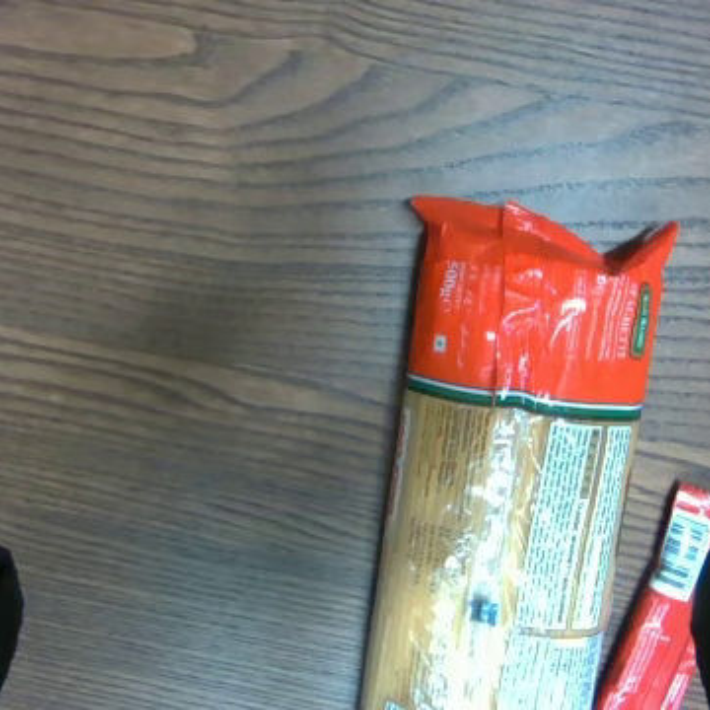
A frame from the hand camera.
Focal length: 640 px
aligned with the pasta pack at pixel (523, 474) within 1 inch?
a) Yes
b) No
b) No
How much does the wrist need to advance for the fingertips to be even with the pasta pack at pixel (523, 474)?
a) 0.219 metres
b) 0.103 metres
b) 0.103 metres
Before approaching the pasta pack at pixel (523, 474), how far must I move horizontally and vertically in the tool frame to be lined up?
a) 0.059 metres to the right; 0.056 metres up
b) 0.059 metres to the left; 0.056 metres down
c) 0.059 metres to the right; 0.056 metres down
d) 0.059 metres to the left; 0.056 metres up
c) 0.059 metres to the right; 0.056 metres down
